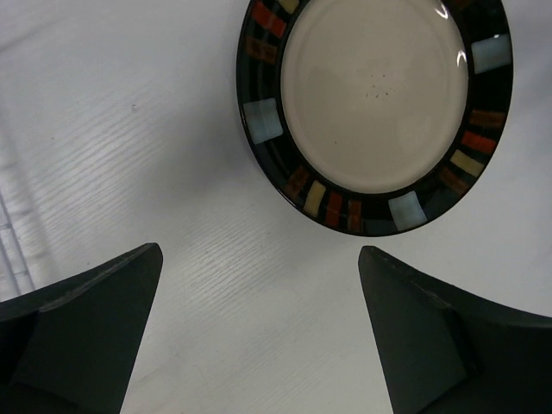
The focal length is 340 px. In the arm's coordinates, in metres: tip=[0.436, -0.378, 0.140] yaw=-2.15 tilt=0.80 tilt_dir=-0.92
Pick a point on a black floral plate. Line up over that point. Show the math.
Black floral plate: pixel (349, 211)
Spot straight below the gripper: (218, 216)
Error right in the image ≈ 0.097 m
Error up in the image ≈ 0.002 m
Image right, in the arm's axes = (cos(yaw), sin(yaw)) = (cos(-2.15), sin(-2.15)) = (-0.547, -0.837)
Image up, in the arm's axes = (-sin(yaw), cos(yaw)) = (0.837, -0.547)
Move = error right × image right + error up × image up = 0.097 × (-0.547, -0.837) + 0.002 × (0.837, -0.547) = (-0.051, -0.082) m
Goal = tip + move = (0.436, -0.378) + (-0.051, -0.082) = (0.385, -0.460) m
Length of the move = √((-0.051)² + (-0.082)²) = 0.097 m
Already lined up (within 0.02 m)? 0.097 ≥ 0.02, so no
